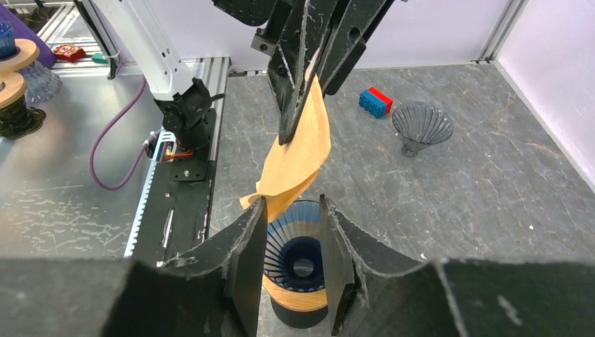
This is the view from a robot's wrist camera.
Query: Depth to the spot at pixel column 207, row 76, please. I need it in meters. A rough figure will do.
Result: 0.78 meters
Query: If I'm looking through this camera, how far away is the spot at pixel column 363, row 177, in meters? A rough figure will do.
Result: 0.58 meters
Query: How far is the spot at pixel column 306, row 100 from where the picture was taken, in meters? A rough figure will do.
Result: 0.19 meters
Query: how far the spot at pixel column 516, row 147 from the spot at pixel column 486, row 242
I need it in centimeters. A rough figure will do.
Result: 25 centimeters
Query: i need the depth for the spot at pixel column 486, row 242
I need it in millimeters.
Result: 498 millimeters
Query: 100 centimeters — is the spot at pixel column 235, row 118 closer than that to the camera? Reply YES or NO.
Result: YES
